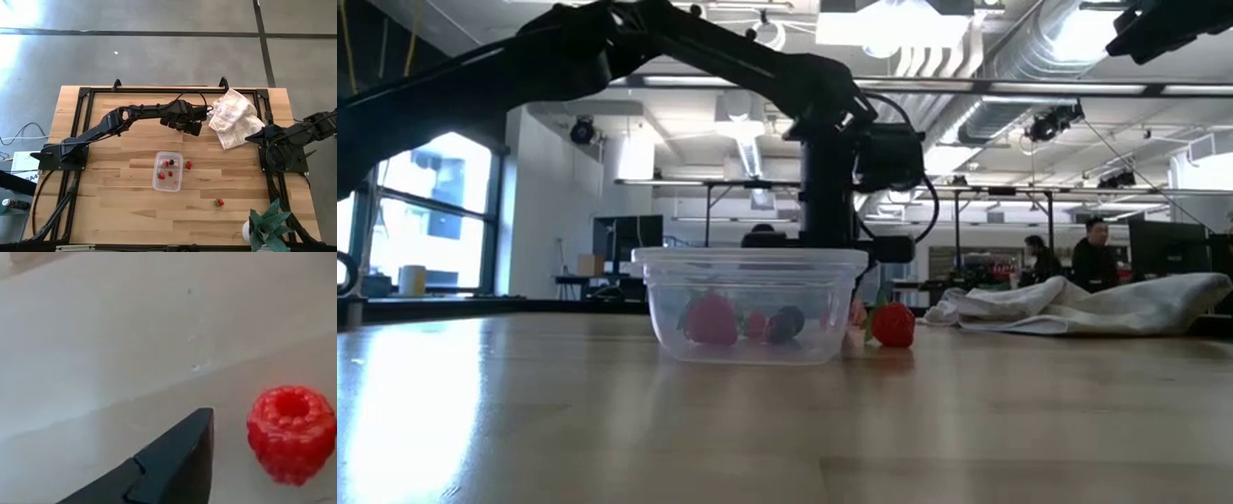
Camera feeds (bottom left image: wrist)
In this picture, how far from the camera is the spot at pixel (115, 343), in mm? around 116 mm
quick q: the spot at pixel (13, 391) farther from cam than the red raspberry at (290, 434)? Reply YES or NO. YES
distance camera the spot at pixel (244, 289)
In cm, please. around 10.4 cm
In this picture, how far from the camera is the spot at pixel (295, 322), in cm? around 10.3 cm
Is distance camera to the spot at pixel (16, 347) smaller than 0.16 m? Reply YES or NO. YES
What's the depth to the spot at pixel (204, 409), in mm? around 105 mm
